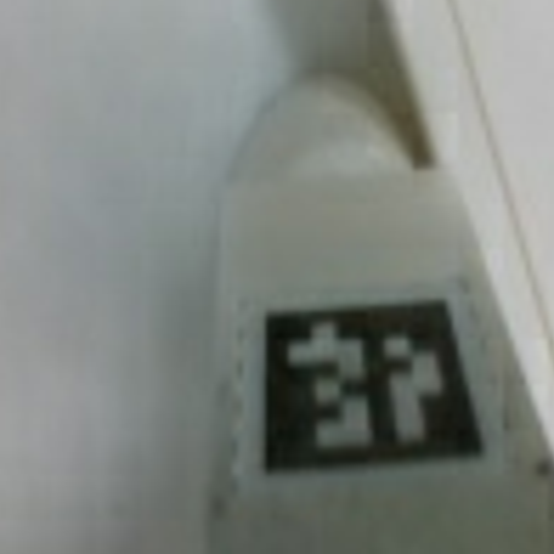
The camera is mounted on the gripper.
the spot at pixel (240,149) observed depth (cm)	14.5
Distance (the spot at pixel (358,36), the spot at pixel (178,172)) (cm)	3.2
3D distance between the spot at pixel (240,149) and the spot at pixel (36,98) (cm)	3.2
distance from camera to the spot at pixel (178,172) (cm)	14.6
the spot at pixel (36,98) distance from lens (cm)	14.2
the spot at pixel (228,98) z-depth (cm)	14.4
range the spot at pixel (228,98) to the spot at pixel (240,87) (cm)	0.2
